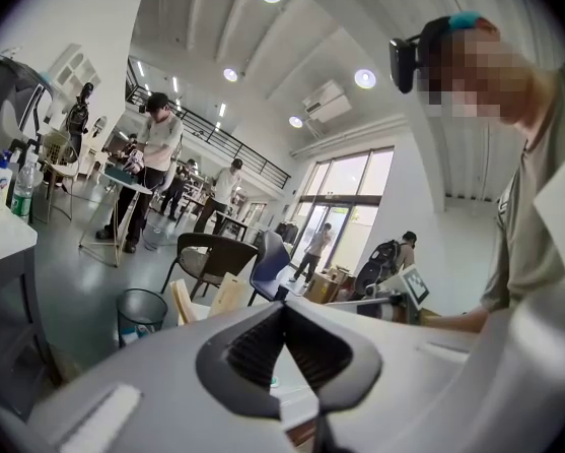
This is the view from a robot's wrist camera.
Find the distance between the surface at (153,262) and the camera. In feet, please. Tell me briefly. About 4.0 ft from the camera.
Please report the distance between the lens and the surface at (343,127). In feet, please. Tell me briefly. Estimated at 14.1 ft.
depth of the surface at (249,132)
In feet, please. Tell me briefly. 16.0 ft or so.
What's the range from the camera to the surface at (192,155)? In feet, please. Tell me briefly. Looks like 15.0 ft.
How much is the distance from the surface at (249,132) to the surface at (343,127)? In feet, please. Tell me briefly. 10.4 ft
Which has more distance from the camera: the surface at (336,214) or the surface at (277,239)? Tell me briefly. The surface at (336,214) is further away.
